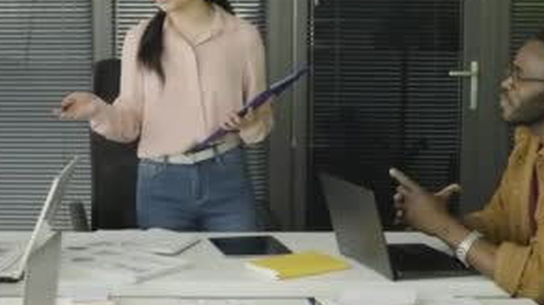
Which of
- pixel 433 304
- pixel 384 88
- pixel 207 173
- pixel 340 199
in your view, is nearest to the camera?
pixel 433 304

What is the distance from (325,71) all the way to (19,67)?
126cm

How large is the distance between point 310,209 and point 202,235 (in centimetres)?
166

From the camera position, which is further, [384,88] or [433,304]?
[384,88]

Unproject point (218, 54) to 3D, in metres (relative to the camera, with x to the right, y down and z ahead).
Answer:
(-0.16, -0.29, 3.33)

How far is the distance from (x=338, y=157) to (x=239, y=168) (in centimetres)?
136

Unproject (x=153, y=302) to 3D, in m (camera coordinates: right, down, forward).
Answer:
(-0.25, 0.31, 2.30)

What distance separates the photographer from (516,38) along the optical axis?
15.1 feet

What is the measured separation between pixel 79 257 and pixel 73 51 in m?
2.03

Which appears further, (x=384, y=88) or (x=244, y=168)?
(x=384, y=88)

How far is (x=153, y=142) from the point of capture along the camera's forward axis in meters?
3.29

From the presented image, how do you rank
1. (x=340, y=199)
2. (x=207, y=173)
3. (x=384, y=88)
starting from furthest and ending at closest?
1. (x=384, y=88)
2. (x=207, y=173)
3. (x=340, y=199)

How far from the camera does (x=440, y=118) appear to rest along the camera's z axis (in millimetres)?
4626

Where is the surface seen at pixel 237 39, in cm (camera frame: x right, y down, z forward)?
(-10, -34, 336)

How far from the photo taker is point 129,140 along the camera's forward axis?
3376 millimetres

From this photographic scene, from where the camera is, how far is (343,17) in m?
4.54

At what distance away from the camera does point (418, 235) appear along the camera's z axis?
10.2 feet

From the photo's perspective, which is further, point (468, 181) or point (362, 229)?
point (468, 181)

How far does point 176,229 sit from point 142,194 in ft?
0.48

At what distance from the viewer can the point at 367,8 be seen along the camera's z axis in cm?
455

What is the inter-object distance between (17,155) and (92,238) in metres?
1.80

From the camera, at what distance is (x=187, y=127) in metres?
3.28

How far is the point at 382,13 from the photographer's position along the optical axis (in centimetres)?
455
